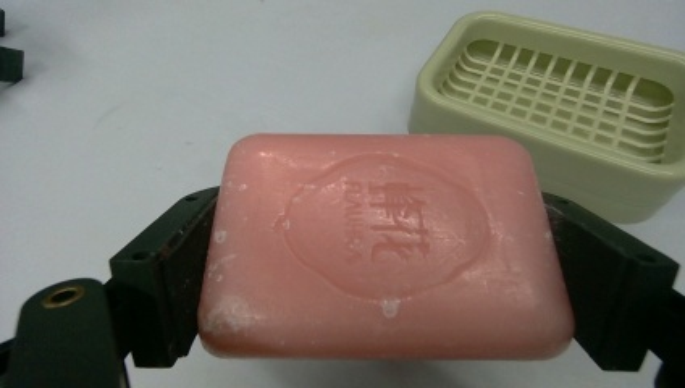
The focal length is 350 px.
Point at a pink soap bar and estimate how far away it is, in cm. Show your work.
Position in the image: (382, 257)
Opposite edges: (210, 246), (553, 246)
Apparent span = 553 - 210 = 343 px
Real span: about 7.1 cm
Distance = focal length * real span / apparent span = 350 * 7.1 / 343 = 7.2 cm
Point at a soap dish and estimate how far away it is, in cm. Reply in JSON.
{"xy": [574, 91], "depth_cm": 18.3}
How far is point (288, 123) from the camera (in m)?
0.21
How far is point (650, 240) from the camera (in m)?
0.15
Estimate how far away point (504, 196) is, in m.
0.08
